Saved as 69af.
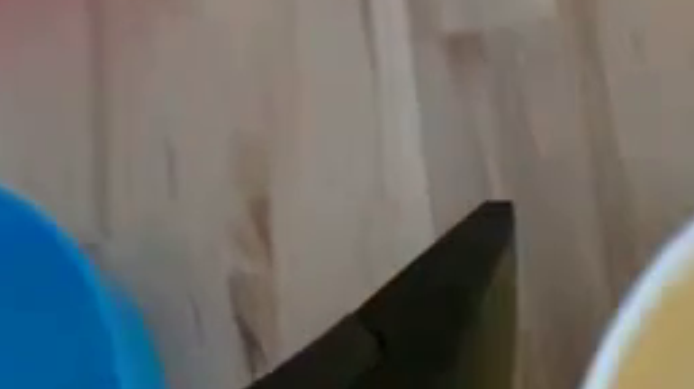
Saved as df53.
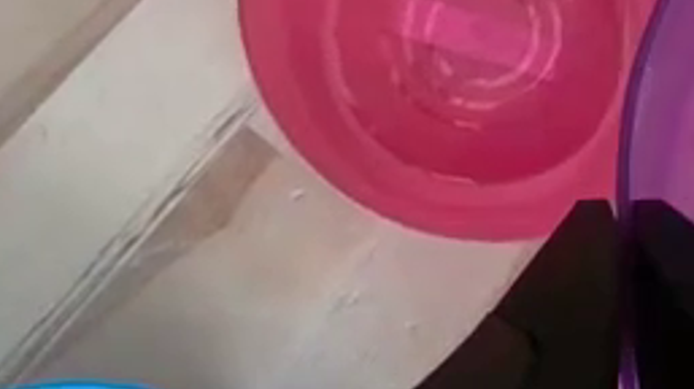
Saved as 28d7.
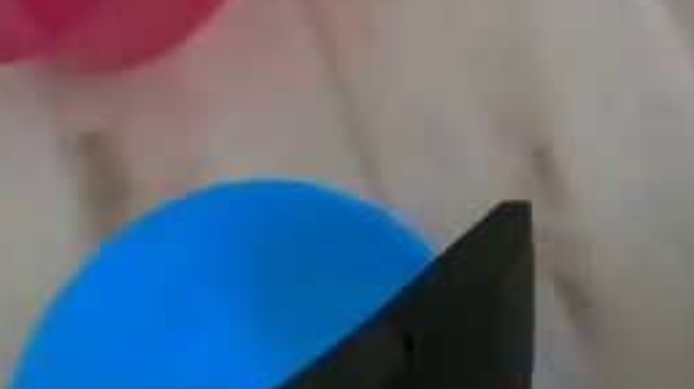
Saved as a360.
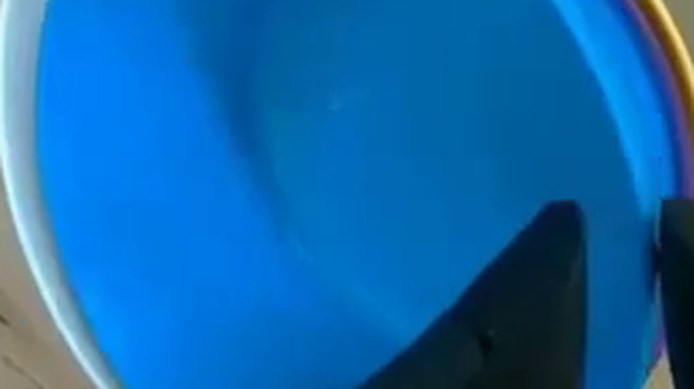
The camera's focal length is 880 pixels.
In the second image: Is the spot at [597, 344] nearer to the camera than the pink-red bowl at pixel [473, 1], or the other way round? The spot at [597, 344].
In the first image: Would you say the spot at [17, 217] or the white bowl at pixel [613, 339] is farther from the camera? The spot at [17, 217].
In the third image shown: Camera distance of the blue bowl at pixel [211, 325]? 0.246 meters.
